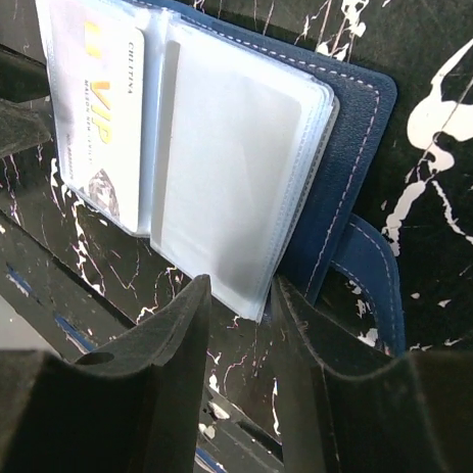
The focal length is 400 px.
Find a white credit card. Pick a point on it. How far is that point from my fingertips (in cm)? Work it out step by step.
Where the fingertips would meet: pixel (239, 285), depth ~ 14.9 cm
White credit card: pixel (94, 44), depth ~ 14.5 cm
Ahead = object depth - fingertip depth = 14.5 - 14.9 = -0.4 cm
Right of the fingertips ~ -5.3 cm
Down from the fingertips ~ -8.8 cm
Total distance = sqrt(ahead**2 + right**2 + down**2) = sqrt((-0.4)**2 + (-5.3)**2 + (-8.8)**2) = 10.3 cm
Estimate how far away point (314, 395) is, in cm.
6.2
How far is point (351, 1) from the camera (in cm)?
10.1
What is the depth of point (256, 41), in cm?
11.9
